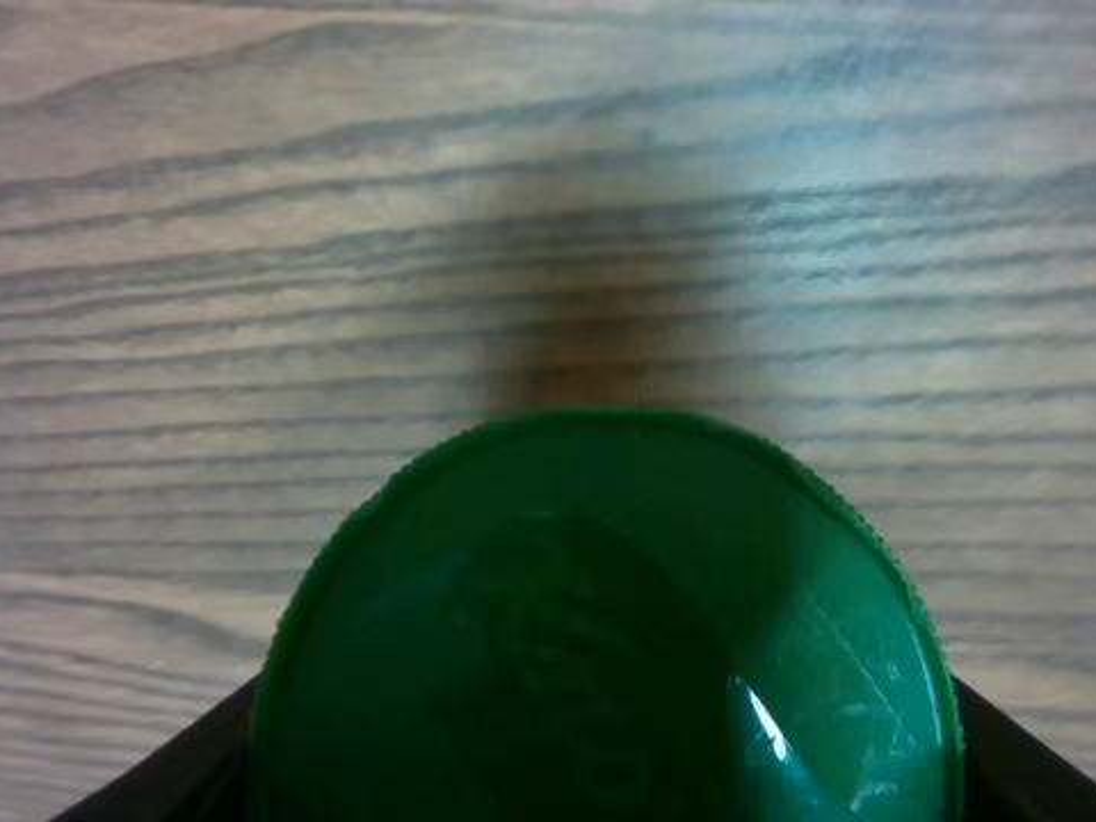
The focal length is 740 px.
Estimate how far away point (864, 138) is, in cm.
14.0
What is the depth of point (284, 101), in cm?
14.4
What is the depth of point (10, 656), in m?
0.17
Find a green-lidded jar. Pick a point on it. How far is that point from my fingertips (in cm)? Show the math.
Where the fingertips would meet: at (626, 680), depth ≈ 9.5 cm
Green-lidded jar: at (606, 635), depth ≈ 6.4 cm
Ahead = object depth - fingertip depth = 6.4 - 9.5 = -3.1 cm
Right of the fingertips ≈ -0.2 cm
Down from the fingertips ≈ -1.5 cm
Distance = √(ahead² + right² + down²) = √((-3.1)² + (-0.2)² + (-1.5)²) = 3.4 cm
